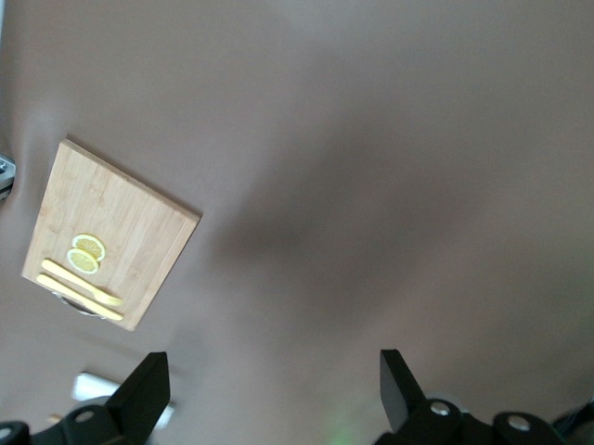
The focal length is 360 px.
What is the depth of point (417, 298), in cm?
63.0
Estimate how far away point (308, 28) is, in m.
0.443
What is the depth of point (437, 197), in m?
0.532
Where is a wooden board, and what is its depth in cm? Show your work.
Pixel: (143, 229)
Opposite edges: (42, 206), (164, 277)
Apparent span = √((164 - 42)² + (277 - 206)²) = 141 px
Actual span ≈ 23.7 cm
Depth = focal length · actual span / apparent span = 360 · 23.7 / 141 = 60.5 cm
